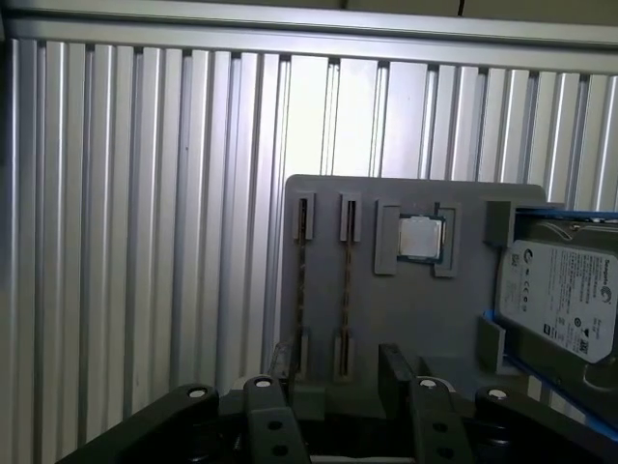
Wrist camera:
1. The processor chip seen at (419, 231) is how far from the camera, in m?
About 0.294 metres.
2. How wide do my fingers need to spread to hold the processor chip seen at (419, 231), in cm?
About 3.2 centimetres.
